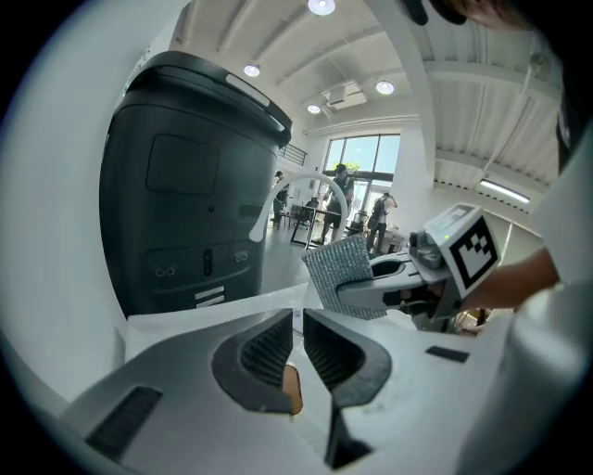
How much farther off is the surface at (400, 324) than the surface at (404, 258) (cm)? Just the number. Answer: 20.3
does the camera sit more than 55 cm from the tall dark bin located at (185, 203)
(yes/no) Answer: No
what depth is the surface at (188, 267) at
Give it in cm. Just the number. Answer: 31.2
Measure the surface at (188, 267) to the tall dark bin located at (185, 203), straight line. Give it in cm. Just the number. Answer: 16.9
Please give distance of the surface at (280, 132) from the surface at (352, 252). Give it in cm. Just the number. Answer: 44.9
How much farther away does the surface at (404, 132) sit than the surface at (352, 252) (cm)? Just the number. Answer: 326.0
